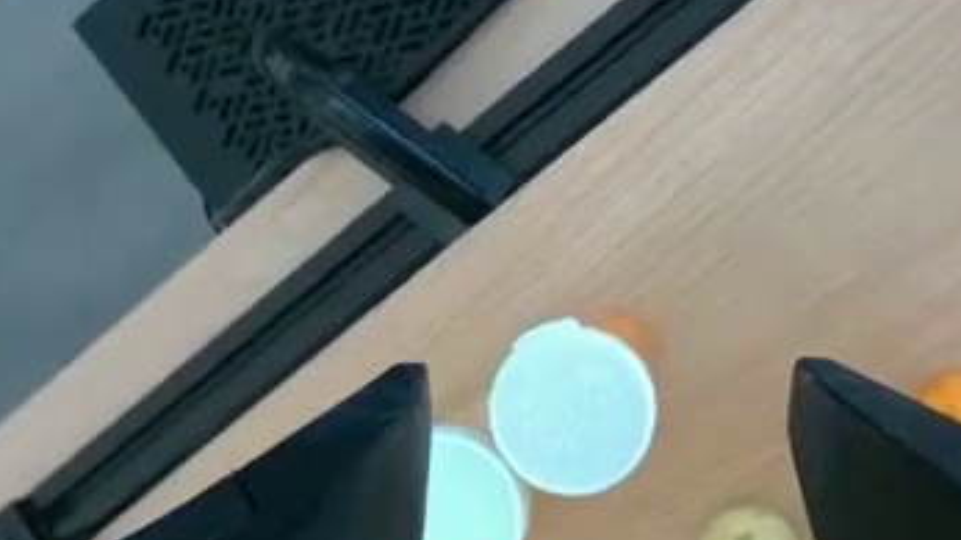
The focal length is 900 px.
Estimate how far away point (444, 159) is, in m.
0.226
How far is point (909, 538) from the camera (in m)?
0.078
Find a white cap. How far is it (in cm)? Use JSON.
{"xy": [569, 402], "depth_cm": 14.3}
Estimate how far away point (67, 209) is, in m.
1.275
